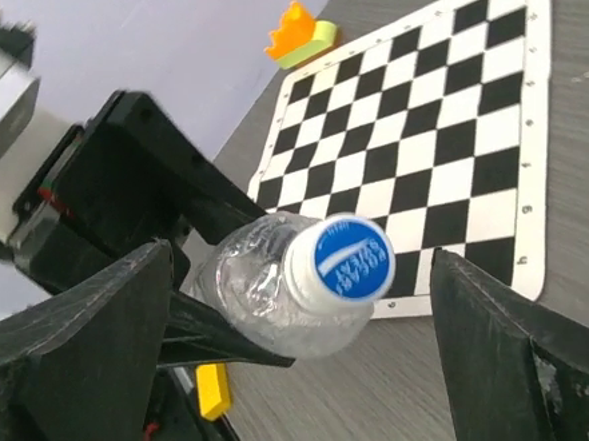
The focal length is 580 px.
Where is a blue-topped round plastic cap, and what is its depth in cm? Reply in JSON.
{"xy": [354, 261], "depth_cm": 19.4}
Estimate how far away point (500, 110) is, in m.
0.443
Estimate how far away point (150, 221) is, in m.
0.280
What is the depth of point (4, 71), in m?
0.201
